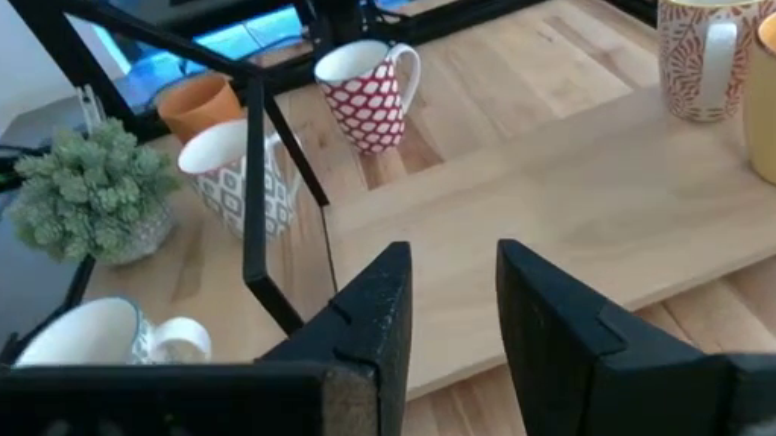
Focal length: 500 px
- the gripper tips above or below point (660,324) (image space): above
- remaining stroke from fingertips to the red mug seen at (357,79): 16.1 inches
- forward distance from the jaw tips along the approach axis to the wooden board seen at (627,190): 9.9 inches
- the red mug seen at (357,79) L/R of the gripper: left
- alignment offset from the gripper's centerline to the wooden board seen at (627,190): 6.2 inches to the right, 3.4 inches down
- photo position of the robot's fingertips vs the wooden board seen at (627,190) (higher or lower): lower
